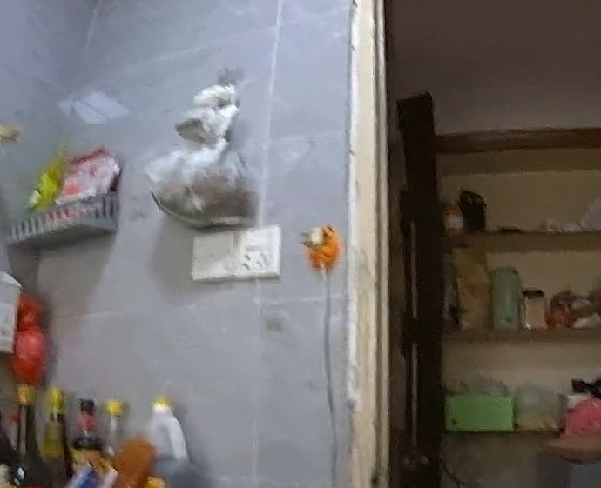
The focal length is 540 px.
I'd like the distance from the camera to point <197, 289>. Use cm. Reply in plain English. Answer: Estimated at 96.0cm.
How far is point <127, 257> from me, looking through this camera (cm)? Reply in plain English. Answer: About 104.7cm.
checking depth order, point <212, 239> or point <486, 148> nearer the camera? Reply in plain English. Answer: Should be point <212, 239>.
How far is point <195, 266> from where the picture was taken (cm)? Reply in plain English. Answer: 96.7cm from the camera.
